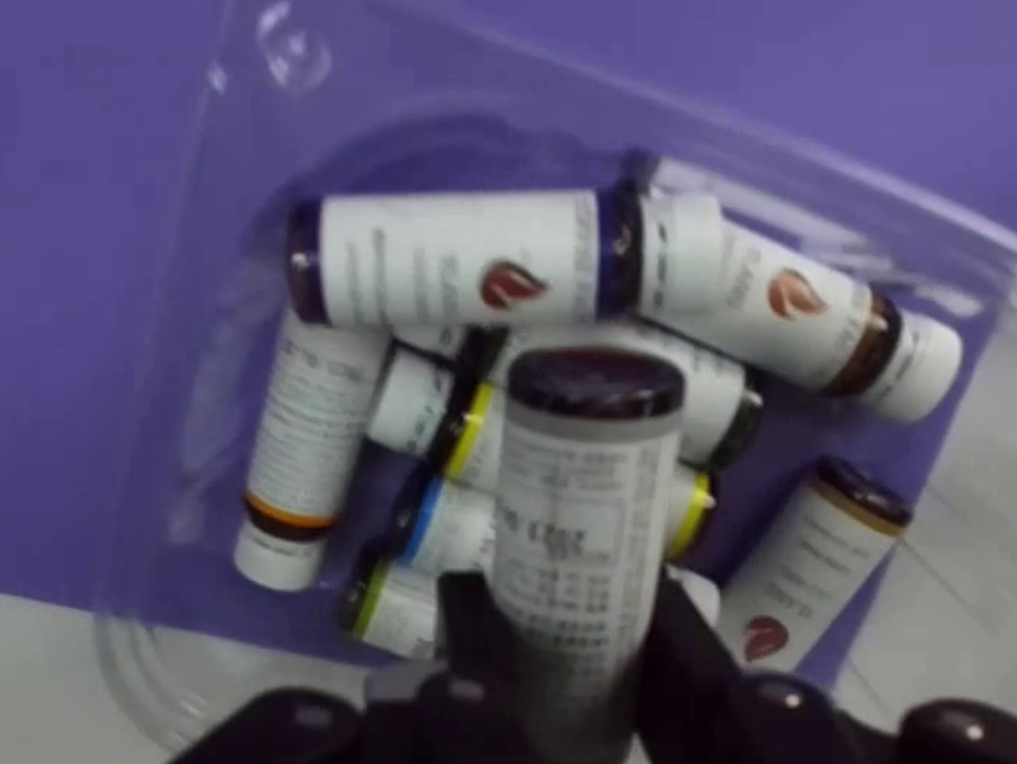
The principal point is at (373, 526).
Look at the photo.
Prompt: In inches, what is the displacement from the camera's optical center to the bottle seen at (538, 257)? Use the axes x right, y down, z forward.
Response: (1.2, -1.9, 7.6)

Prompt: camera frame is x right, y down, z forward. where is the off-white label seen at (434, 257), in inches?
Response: (0.5, -1.9, 7.6)

